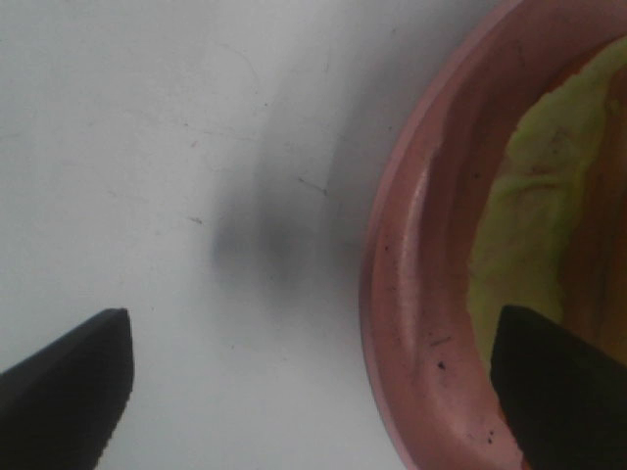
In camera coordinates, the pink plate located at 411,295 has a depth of 16.4 cm.
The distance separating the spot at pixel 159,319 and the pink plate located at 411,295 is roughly 9.0 cm.
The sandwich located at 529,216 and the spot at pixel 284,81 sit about 8.7 cm from each other.
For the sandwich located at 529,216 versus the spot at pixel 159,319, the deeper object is the spot at pixel 159,319.
